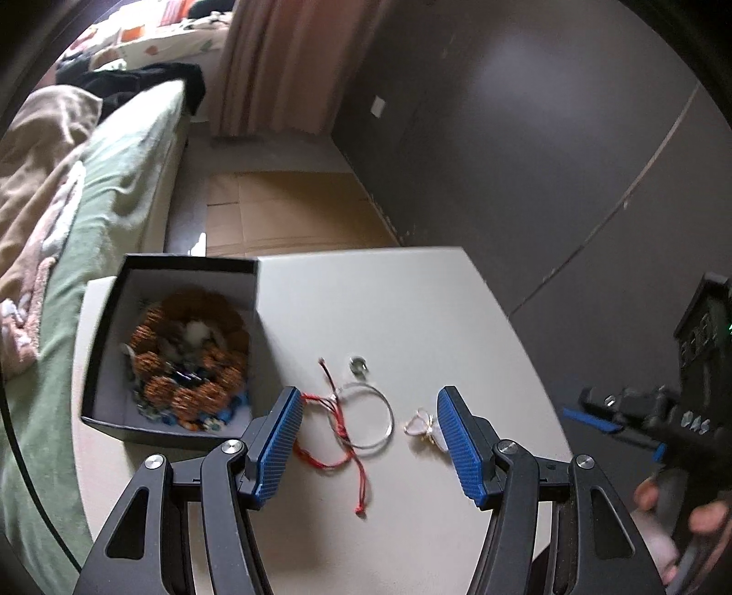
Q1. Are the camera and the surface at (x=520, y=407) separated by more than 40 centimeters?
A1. No.

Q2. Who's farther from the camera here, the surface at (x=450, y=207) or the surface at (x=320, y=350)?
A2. The surface at (x=450, y=207).

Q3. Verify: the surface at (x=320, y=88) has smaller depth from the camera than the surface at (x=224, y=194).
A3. No.

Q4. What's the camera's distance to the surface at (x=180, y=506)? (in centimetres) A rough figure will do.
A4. 6 centimeters.

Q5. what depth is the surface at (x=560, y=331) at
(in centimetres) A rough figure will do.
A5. 54 centimeters.

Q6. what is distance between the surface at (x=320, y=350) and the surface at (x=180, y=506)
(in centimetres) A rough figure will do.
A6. 17 centimeters.

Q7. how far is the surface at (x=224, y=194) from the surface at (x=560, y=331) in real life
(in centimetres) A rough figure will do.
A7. 117 centimeters.

